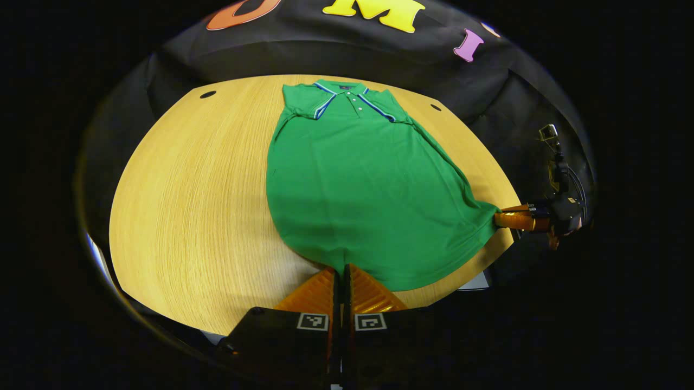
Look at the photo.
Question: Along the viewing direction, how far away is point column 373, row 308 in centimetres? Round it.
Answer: 8

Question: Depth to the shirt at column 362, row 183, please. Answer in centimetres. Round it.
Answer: 23

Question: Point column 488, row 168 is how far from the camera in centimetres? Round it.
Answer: 39

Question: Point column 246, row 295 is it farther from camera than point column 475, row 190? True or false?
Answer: False

